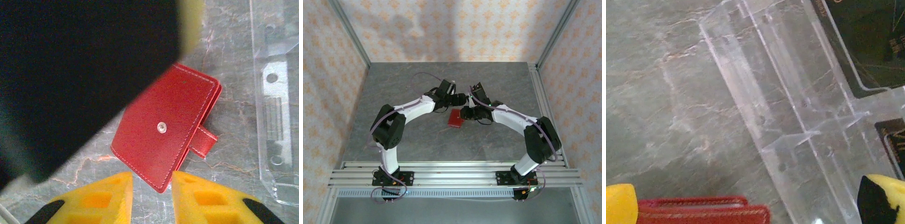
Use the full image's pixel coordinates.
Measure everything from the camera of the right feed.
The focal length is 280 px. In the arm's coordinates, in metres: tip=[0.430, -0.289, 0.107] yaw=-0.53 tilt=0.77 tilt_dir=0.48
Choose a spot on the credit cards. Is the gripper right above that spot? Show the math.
Credit cards: pixel (883, 12)
Where the gripper would land: (679, 166)
Error right in the picture ≈ 0.088 m
Error up in the picture ≈ 0.083 m
Picture right, in the arm's axes = (cos(yaw), sin(yaw)) = (cos(-0.53), sin(-0.53)) = (0.863, -0.506)
Picture up, in the arm's axes = (-sin(yaw), cos(yaw)) = (0.506, 0.863)
Move = error right * picture right + error up * picture up = 0.088 * (0.863, -0.506) + 0.083 * (0.506, 0.863) = (0.118, 0.027) m
Goal = tip + move = (0.430, -0.289) + (0.118, 0.027) = (0.548, -0.262) m
Distance to move = sqrt(0.118^2 + 0.027^2) = 0.121 m
Lined up (within 0.02 m)? 0.121 >= 0.02, so no
